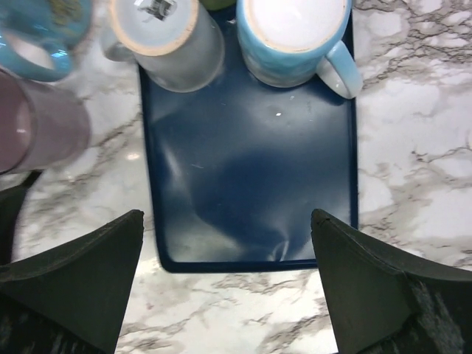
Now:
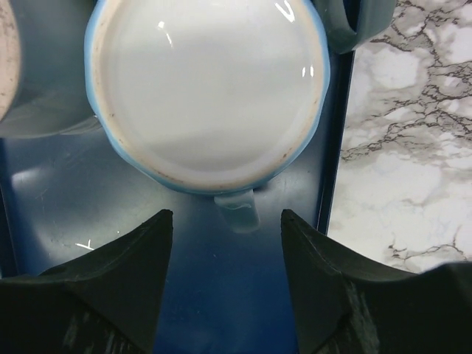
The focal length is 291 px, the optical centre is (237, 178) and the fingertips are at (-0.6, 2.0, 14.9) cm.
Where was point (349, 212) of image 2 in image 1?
[373, 126]
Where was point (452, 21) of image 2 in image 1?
out of view
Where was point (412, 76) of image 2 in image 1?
[398, 26]
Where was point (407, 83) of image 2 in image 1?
[395, 31]
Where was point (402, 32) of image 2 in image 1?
[383, 1]
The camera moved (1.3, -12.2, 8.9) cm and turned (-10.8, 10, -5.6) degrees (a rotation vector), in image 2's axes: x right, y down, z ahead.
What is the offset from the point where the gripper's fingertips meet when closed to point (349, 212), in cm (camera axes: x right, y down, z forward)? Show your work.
Match in image 1: (373, 126)
Lens distortion: small
Corrected for the turn = (373, 126) rotated by (10.8, -10, 5.6) degrees = (327, 83)
Parallax in y = 83 - 212 = -129 px
Pixels from centre = 83 - 178 = -95 px
Depth = (focal length * move down - pixels from centre * move ahead) / parallax = (291 * (-12.2) - (-95) * 8.9) / (-129) = (-3550.2 - (-845.5)) / (-129) = -2704.7 / (-129) = 21.0 cm
Right of the camera = (x - centre x) * depth / focal length = (349 - 237) * 21.0 / 291 = 8.1 cm
Down from the camera = (y - centre y) * depth / focal length = (212 - 178) * 21.0 / 291 = 2.5 cm
Offset = (right, down, depth) - fingertips = (8.1, 2.5, 21.0) - (-0.6, 2.0, 14.9) = (8.7, 0.5, 6.1) cm
Would the fingertips close on that exact spot? no
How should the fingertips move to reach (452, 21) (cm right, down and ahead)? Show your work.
Match in image 1: out of view, so can't triangulate
Depth by eye ~ 17.6 cm
Right of the camera ~ 13.2 cm
Down from the camera ~ -9.6 cm
Offset = (right, down, depth) - fingertips = (13.2, -9.6, 17.6) - (-0.6, 2.0, 14.9) = (13.8, -11.6, 2.7) cm
Would the fingertips close on that exact spot? no
